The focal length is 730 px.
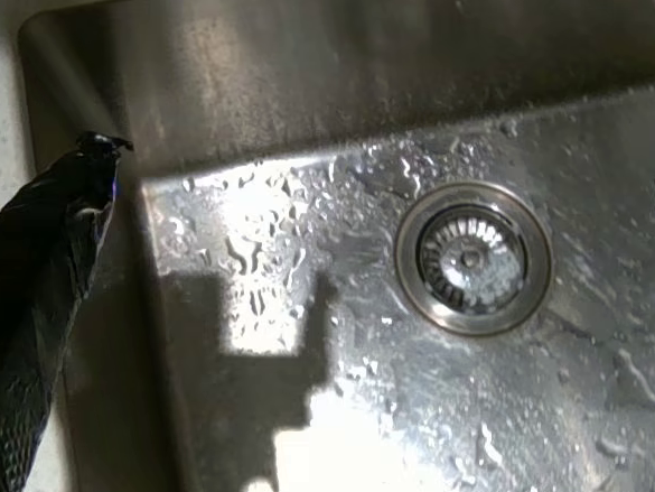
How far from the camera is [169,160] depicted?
0.507 m

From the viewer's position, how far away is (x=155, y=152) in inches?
19.52

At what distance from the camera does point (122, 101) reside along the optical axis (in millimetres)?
434

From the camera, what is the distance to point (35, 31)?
35.9cm

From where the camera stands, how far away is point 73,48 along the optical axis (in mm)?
380

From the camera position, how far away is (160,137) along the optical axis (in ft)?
1.572

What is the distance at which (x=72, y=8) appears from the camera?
35.8cm
